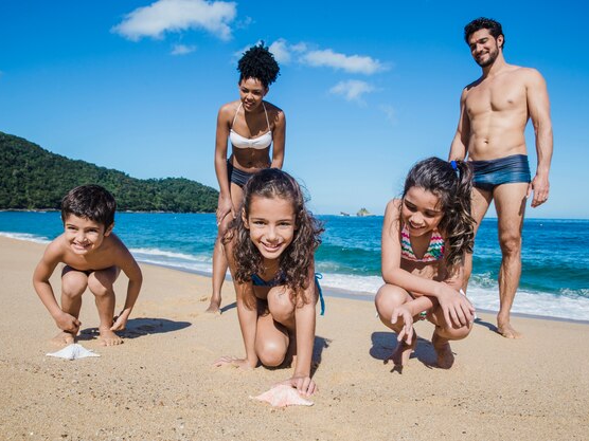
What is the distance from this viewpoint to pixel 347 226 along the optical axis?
39692mm

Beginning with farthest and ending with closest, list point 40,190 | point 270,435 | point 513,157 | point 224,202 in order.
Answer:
point 40,190, point 224,202, point 513,157, point 270,435

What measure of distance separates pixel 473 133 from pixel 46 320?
3806 millimetres

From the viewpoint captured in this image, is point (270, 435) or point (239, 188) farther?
point (239, 188)

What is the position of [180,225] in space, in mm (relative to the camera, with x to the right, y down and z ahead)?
(-9299, 435, 38171)

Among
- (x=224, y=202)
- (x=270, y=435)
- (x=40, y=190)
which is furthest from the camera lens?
(x=40, y=190)

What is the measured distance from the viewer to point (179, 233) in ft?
86.2

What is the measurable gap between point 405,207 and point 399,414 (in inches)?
44.8

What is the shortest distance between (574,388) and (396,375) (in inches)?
36.7

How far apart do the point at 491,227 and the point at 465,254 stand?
40.7 metres

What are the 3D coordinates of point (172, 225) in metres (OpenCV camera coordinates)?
(-9.87, 0.43, 37.72)

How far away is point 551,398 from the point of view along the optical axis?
2.27 meters

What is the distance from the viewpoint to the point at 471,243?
2768 mm

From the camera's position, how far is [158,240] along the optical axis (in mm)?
19554

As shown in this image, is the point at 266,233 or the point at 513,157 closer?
the point at 266,233

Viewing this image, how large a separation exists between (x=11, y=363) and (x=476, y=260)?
11.8 m

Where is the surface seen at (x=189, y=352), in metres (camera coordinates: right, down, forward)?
(-0.66, 0.83, 2.94)

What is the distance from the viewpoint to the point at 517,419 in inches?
78.1

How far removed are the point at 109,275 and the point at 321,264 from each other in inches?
322

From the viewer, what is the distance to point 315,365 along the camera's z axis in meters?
2.78

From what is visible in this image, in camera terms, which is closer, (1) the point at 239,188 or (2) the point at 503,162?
(2) the point at 503,162

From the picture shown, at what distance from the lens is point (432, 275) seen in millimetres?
2959

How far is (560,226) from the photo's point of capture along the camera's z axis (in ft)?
151
